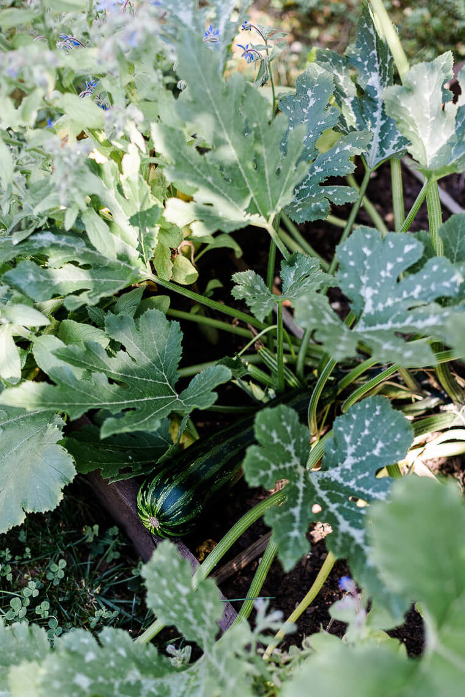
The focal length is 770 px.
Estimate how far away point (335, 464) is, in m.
0.842
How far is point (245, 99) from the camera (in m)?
0.811
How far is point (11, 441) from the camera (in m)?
0.932
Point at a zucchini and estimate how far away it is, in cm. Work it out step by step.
Position in the image: (200, 477)
Edge pixels: (144, 524), (306, 390)
Size in the image = sqrt((306 - 144)^2 + (524 - 390)^2) = 210 px
Actual size: about 26.2 cm
Depth = focal length * actual size / size in the image = 770 * 26.2 / 210 = 96.1 cm
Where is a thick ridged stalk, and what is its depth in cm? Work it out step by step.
Position in the image: (303, 602)
Edge pixels: (264, 660), (335, 557)
Size in the image = sqrt((335 - 264)^2 + (660 - 557)^2) = 125 px
Actual size: about 15.0 cm
Depth = focal length * actual size / size in the image = 770 * 15.0 / 125 = 92.4 cm
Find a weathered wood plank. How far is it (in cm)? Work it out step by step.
Position in the image: (135, 527)
Edge pixels: (89, 473), (233, 621)
Size in the image = sqrt((233 - 89)^2 + (621 - 473)^2) = 206 px
Actual size: about 27.6 cm
Depth = focal length * actual size / size in the image = 770 * 27.6 / 206 = 103.2 cm
